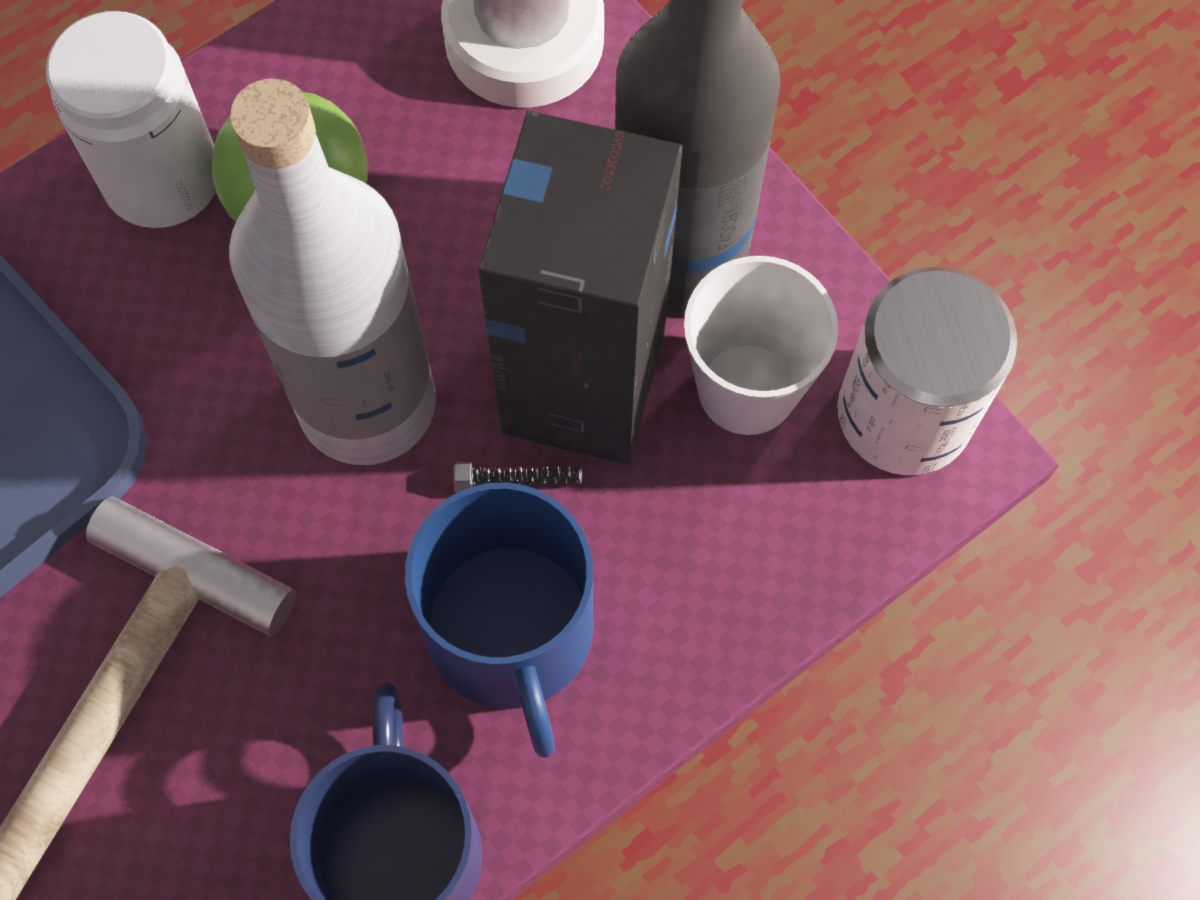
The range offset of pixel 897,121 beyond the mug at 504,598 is 111.4 centimetres.
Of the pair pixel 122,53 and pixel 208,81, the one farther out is pixel 208,81.
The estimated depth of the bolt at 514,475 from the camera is 92.9 centimetres.
